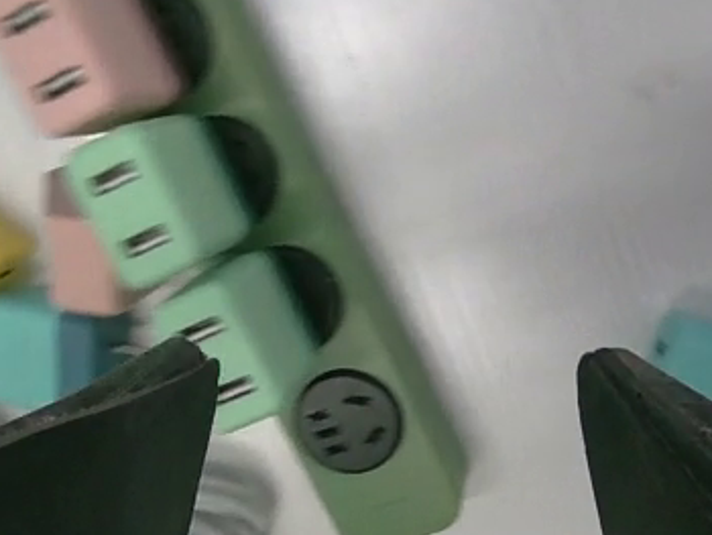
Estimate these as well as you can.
Estimate how far from the lens the green power strip at [409, 485] is.
Answer: about 26.5 cm
Which is more close to camera, the surface at [49, 17] or the surface at [710, 310]?
Answer: the surface at [49, 17]
Estimate depth: the surface at [448, 259].
Answer: about 27.3 cm
Compare the surface at [3, 403] with the surface at [5, 513]: which one is closer to the camera?
Answer: the surface at [5, 513]
Say the depth of the surface at [456, 477].
Answer: about 26.9 cm
